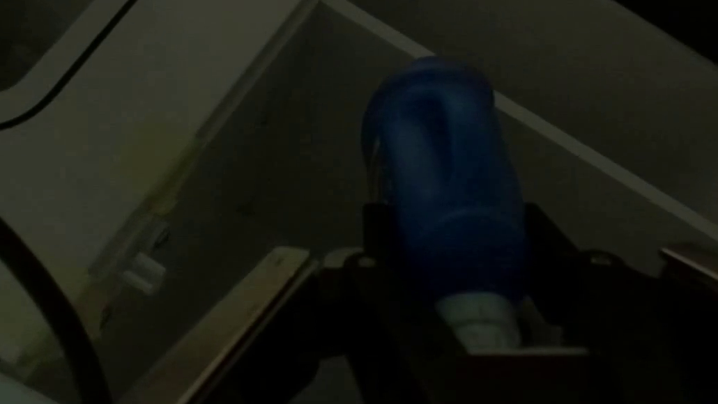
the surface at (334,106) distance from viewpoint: 11 inches
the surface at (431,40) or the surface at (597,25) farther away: the surface at (431,40)
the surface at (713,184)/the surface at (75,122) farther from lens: the surface at (713,184)
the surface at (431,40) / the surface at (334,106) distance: 4 inches
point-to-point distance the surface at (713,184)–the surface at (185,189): 11 inches
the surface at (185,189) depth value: 7 inches
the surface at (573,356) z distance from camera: 4 inches
